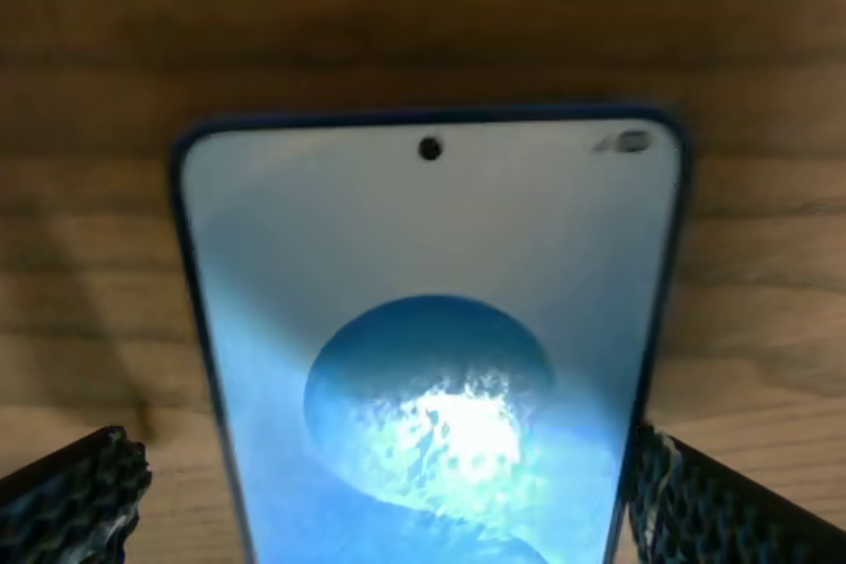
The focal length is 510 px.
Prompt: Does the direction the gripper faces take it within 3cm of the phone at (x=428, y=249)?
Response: No.

